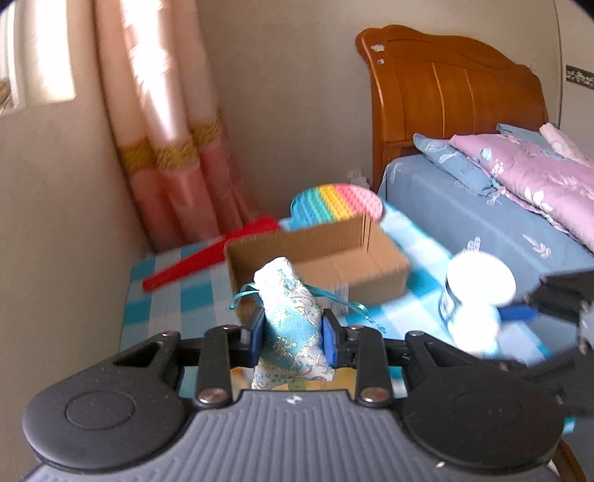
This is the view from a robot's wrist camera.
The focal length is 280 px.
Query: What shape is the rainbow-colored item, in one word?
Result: Round
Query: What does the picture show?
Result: A robot gripper holds a small patterned cloth item above a checkered table with a cardboard box, in a bedroom with a wooden bed and pink curtains.
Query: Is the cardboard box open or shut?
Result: The cardboard box is open.
Query: What's the z-distance of the red handle seen at (212, 256) from the camera in cm?
Result: 48.4cm
Query: For the log: distance between the red handle seen at (212, 256) and the spot at pixel (486, 118) in cm?
Result: 161.0cm
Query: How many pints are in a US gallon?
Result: There are 8 pints in a US gallon.
